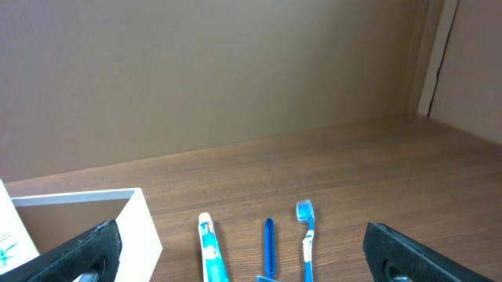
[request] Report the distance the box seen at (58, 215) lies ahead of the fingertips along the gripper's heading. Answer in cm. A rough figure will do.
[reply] About 18 centimeters, forward only.
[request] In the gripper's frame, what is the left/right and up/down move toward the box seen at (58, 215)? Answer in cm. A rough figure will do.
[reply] Move 25 centimeters to the left and 15 centimeters down.
